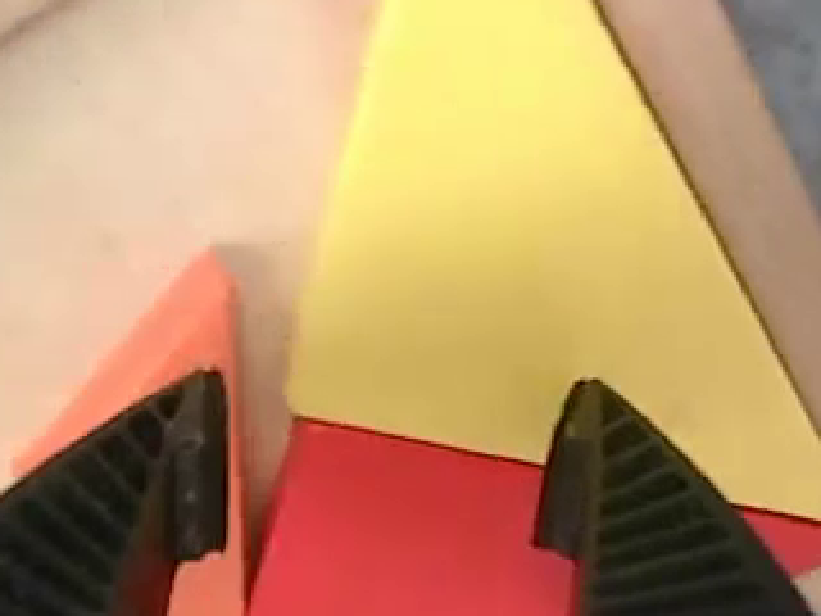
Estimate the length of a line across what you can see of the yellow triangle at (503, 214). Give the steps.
True span ≈ 4.4 cm
Opposite edges: (302, 319), (659, 134)
Span in the image = sqrt((659 - 302)^2 + (319 - 134)^2) = 402 px
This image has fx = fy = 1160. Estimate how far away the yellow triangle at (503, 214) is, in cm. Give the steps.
Distance = focal length * true span / span in the image = 1160 * 4.4 / 402 = 12.7 cm
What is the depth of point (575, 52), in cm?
12.1
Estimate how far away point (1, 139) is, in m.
0.128
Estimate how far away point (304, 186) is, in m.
0.131
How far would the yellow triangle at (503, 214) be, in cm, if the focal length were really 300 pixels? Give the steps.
Distance = focal length * true span / span in the image = 300 * 4.4 / 402 = 3.3 cm
